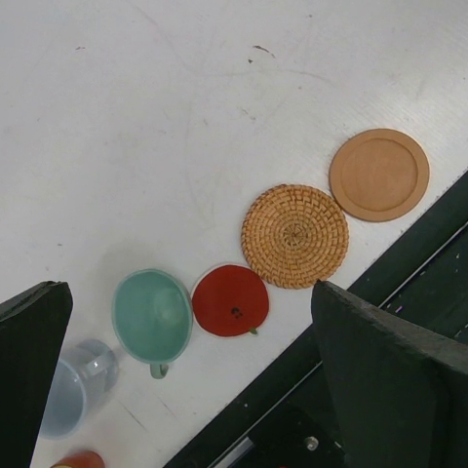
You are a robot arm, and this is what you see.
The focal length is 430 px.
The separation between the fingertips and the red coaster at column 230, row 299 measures 318 millimeters.
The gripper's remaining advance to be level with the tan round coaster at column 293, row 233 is 202 millimeters.
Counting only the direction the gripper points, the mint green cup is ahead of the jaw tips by 167 millimeters.
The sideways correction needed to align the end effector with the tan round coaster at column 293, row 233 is 105 millimeters right.
